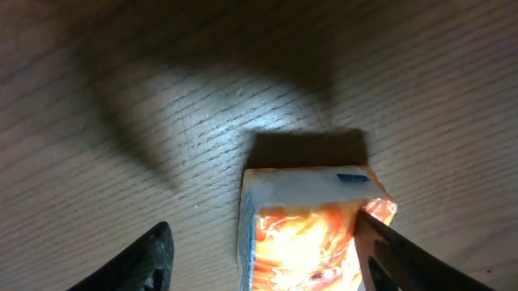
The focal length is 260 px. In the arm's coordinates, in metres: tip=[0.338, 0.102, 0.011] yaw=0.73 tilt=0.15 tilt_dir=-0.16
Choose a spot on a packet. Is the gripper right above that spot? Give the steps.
Packet: at (303, 203)
Going straight down, the gripper lands at: (256, 240)
Offset right in the picture: about 0.015 m
Offset up in the picture: about 0.017 m
Picture right, in the arm's axes = (cos(yaw), sin(yaw)) = (cos(0.73), sin(0.73)) = (0.745, 0.667)
Picture up, in the arm's axes = (-sin(yaw), cos(yaw)) = (-0.667, 0.745)
Move = offset right * picture right + offset up * picture up = 0.015 * (0.745, 0.667) + 0.017 * (-0.667, 0.745) = (0.000, 0.023) m
Target = tip + move = (0.338, 0.102) + (0.000, 0.023) = (0.338, 0.125) m
Length of the move = sqrt(0.000^2 + 0.023^2) = 0.023 m
Lined up (within 0.02 m)? 0.023 >= 0.02, so no
